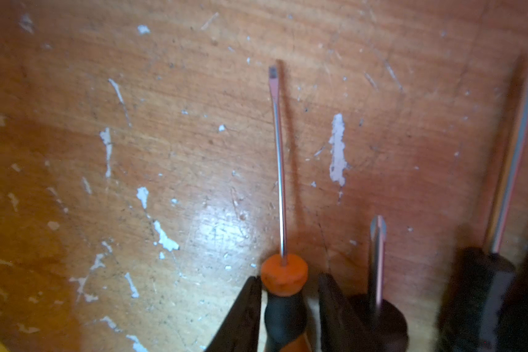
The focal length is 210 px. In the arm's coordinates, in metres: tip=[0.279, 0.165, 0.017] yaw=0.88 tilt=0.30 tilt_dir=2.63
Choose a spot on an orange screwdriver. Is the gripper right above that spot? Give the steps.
Orange screwdriver: pixel (283, 276)
Going straight down, the gripper lands at: (291, 288)
Offset right in the picture ≈ -0.003 m
Offset up in the picture ≈ 0.012 m
Picture right, in the arm's axes = (cos(yaw), sin(yaw)) = (cos(0.88), sin(0.88)) = (0.637, 0.771)
Picture up, in the arm's axes = (-sin(yaw), cos(yaw)) = (-0.771, 0.637)
Move = offset right · picture right + offset up · picture up = -0.003 · (0.637, 0.771) + 0.012 · (-0.771, 0.637) = (-0.011, 0.005) m
Goal = tip + move = (0.279, 0.165) + (-0.011, 0.005) = (0.268, 0.170) m
Distance to move = √((-0.011)² + 0.005²) = 0.012 m
Lined up (within 0.02 m)? 0.012 < 0.02, so yes
